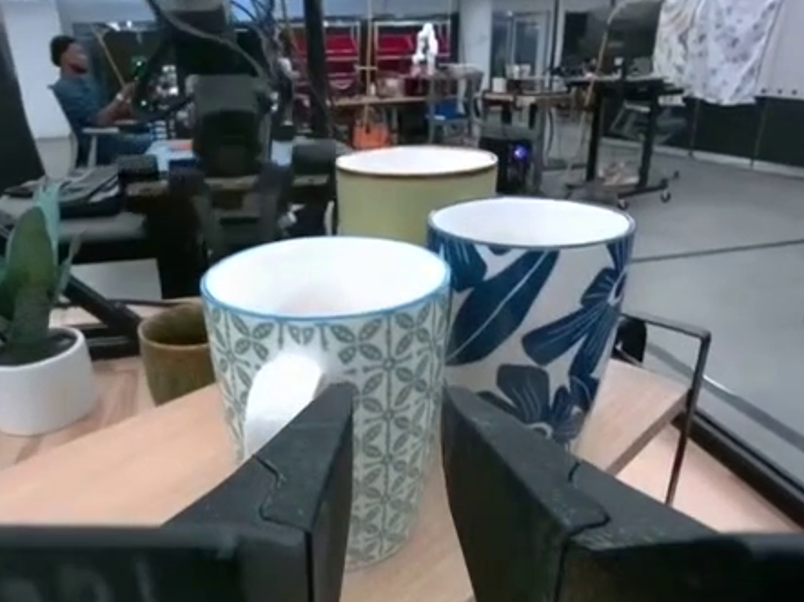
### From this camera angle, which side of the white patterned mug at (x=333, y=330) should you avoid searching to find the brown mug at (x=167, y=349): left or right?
right

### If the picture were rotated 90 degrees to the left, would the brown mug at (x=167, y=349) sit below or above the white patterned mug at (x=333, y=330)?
below

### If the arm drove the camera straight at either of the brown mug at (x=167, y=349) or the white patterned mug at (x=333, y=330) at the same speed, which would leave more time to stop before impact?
the brown mug

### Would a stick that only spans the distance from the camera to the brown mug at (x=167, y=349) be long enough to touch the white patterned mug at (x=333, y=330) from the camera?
yes

